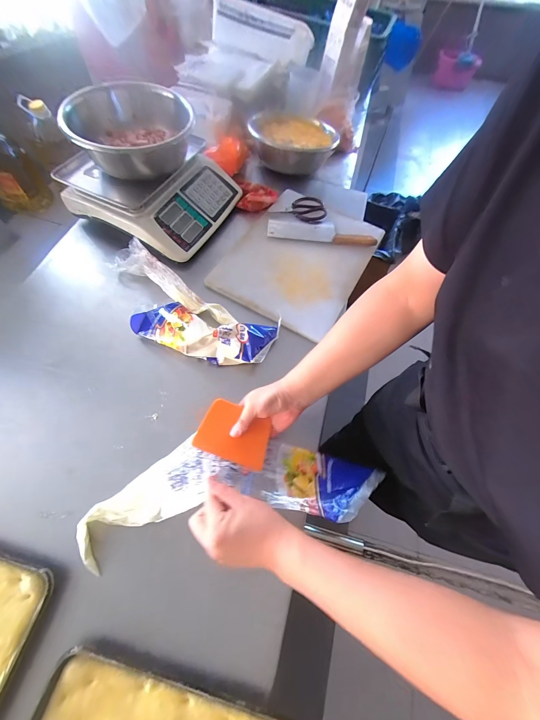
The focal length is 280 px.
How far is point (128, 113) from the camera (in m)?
0.621
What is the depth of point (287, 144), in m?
0.898
